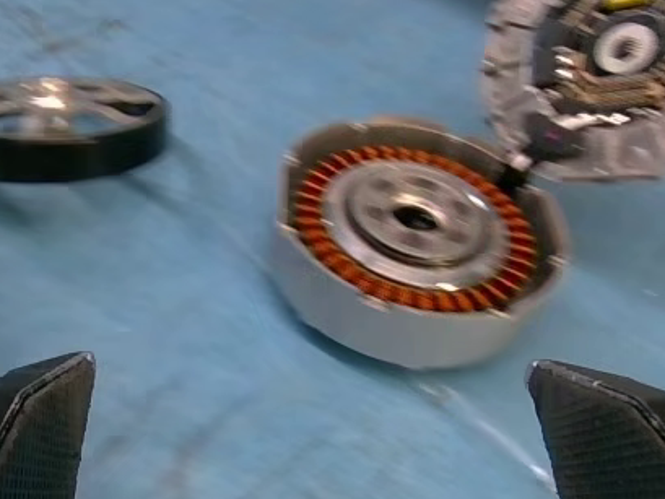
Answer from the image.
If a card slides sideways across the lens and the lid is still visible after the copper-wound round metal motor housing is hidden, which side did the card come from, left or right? left
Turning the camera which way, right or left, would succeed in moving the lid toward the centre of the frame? right
